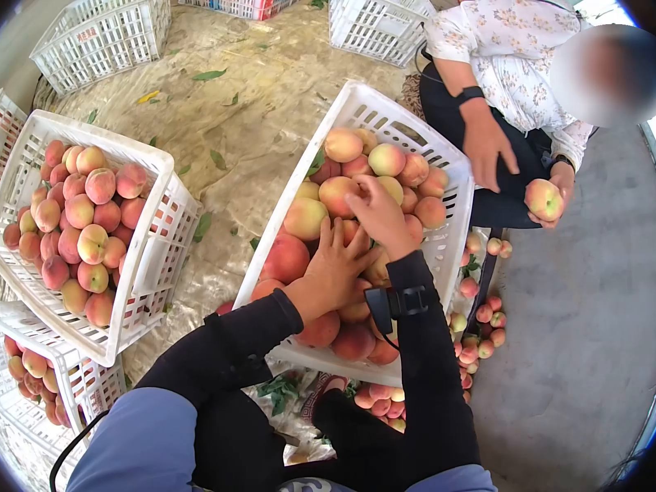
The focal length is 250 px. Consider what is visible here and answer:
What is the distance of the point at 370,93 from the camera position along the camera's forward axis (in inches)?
16.75

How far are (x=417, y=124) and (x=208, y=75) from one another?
647mm

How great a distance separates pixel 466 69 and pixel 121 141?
617 mm

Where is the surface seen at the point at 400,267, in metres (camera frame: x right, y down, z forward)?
(0.099, 0.029, 0.334)

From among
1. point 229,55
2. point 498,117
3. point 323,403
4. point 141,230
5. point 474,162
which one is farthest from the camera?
point 229,55

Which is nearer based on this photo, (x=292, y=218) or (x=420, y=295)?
(x=420, y=295)

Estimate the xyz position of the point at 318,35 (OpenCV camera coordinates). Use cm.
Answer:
(-2.6, -82.8, 73.2)

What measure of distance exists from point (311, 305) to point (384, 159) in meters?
0.32

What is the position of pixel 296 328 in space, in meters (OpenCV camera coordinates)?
(-0.039, 0.102, 0.299)

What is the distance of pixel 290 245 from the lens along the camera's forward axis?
0.39 m

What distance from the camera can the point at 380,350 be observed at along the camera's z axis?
1.457ft

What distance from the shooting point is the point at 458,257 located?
45.7cm

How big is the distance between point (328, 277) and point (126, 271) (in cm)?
29.4

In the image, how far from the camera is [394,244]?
1.116 ft

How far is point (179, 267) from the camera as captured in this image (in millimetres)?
541

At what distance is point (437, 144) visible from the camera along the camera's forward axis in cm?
48.3

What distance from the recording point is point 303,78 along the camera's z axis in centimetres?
70.5

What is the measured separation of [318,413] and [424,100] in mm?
899

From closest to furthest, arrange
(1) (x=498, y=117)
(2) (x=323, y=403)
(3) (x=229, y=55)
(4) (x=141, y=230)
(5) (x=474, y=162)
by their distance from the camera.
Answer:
(4) (x=141, y=230) < (5) (x=474, y=162) < (1) (x=498, y=117) < (2) (x=323, y=403) < (3) (x=229, y=55)

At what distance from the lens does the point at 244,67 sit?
646 mm

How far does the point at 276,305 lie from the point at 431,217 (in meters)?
0.37

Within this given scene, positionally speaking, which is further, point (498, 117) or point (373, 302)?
point (498, 117)

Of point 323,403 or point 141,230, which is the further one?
point 323,403
